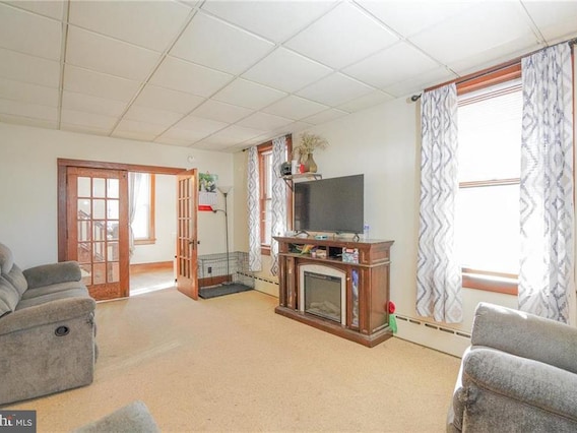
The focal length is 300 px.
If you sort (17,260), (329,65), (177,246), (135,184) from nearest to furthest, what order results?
(329,65) < (17,260) < (177,246) < (135,184)

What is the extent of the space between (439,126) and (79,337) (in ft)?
11.5

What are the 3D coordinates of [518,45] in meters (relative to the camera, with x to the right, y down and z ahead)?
(1.69, -1.26, 2.18)

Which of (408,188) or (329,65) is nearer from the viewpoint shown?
(329,65)

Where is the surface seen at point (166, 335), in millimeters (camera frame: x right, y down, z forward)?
(-1356, 1323, 3335)

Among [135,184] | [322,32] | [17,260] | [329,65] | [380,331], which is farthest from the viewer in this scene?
[135,184]

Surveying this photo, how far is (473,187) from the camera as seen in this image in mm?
2656

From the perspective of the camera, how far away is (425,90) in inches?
114

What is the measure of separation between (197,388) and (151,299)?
298 cm

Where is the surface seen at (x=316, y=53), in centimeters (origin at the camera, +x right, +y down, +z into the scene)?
(21, -124, 228)

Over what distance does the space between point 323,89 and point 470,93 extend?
1.32 meters

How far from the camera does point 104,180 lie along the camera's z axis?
15.4 ft

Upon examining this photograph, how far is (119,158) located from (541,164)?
17.1ft

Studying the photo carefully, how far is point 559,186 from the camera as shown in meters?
2.10

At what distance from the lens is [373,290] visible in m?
3.04

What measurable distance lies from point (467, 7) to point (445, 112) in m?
1.05

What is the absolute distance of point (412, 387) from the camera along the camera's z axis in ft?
7.39

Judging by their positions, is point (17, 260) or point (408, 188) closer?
point (408, 188)

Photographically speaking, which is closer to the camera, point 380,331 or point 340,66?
point 340,66

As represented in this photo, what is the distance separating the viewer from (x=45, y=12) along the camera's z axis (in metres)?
1.80

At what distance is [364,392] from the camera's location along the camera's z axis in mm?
2196

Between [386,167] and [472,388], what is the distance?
2.42 metres

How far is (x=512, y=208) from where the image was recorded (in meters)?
2.46
